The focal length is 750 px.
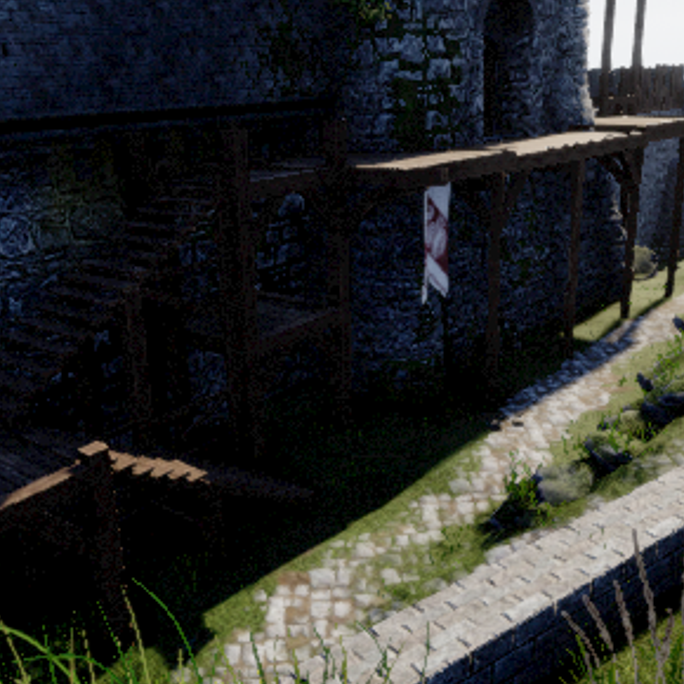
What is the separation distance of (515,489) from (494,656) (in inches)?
360

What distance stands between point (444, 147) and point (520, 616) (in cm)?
1751

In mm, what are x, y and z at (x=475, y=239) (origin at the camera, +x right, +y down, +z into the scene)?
(3595, -2870, 21523)

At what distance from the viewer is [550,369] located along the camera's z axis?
21.3 meters

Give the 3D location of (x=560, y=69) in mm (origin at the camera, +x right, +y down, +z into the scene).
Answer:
(6681, -8535, 24379)

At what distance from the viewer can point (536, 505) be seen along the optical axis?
1356 centimetres

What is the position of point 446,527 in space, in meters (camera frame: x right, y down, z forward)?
(1.74, 3.19, 13.41)

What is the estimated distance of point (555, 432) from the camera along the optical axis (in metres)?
17.3

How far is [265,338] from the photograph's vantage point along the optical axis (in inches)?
585

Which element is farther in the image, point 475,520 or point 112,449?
point 475,520

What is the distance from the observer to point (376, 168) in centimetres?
1523

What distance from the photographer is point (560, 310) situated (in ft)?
83.2

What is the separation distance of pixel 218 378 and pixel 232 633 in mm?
8873

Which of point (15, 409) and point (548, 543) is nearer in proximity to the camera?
point (548, 543)

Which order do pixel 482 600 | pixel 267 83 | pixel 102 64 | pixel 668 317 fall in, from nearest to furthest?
pixel 482 600, pixel 102 64, pixel 267 83, pixel 668 317

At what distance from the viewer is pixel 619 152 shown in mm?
22386

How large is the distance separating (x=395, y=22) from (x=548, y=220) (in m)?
8.99

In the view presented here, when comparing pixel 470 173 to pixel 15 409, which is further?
pixel 470 173

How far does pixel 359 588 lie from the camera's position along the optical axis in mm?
12092

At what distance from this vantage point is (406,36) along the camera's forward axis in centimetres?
1873

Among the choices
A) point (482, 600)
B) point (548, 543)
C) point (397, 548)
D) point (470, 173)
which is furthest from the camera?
point (470, 173)

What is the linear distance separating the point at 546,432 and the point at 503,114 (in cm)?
1147

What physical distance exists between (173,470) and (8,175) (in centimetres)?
668
